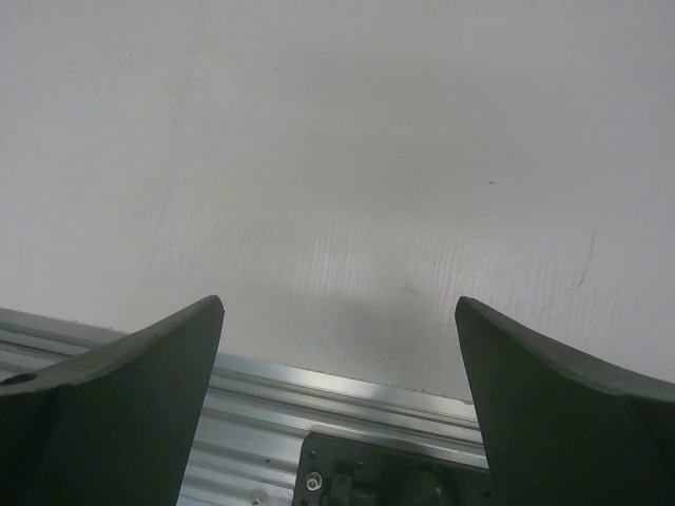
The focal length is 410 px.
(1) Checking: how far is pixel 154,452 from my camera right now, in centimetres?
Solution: approximately 9.6 cm
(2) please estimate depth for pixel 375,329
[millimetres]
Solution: approximately 346 mm
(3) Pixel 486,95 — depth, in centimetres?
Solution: approximately 34.5 cm
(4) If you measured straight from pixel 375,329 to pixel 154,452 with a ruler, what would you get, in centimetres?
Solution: approximately 26.1 cm
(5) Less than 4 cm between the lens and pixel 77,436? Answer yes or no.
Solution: no
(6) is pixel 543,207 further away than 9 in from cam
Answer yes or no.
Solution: yes
